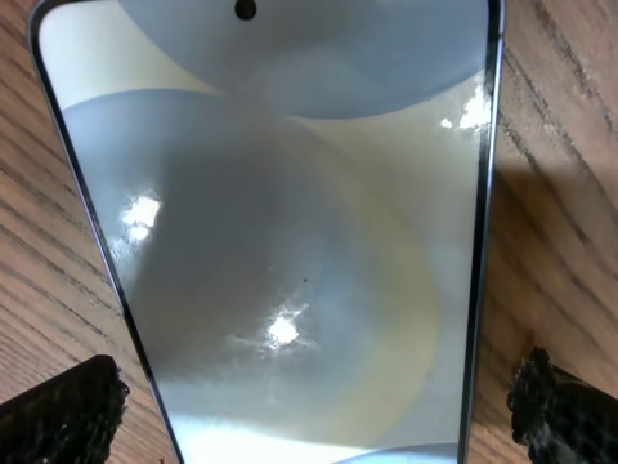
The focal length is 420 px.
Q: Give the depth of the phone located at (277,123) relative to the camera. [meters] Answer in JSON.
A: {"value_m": 0.071}
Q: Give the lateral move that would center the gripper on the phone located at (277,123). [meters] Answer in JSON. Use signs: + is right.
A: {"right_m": -0.007}
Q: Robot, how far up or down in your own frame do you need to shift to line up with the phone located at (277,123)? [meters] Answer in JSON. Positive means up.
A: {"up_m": 0.058}
